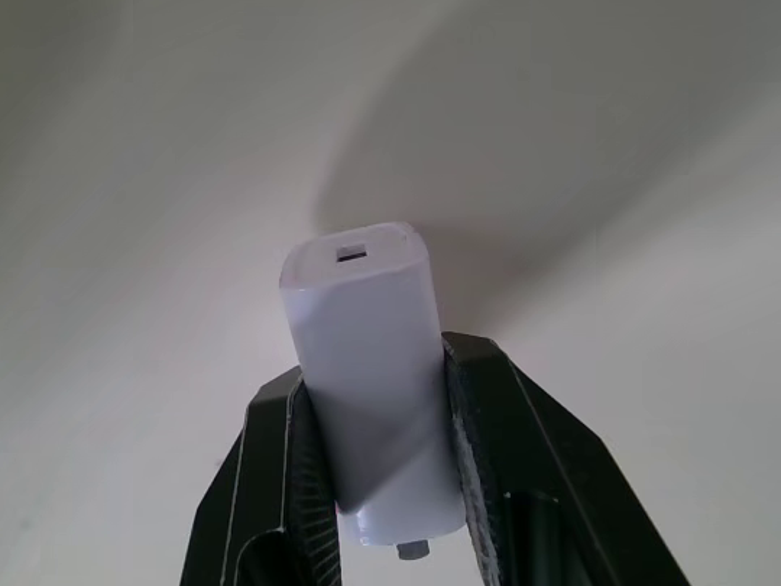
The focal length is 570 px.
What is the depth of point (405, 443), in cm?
8.4
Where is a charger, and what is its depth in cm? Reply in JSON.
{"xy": [369, 353], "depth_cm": 8.0}
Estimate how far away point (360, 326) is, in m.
0.079
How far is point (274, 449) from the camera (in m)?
0.071
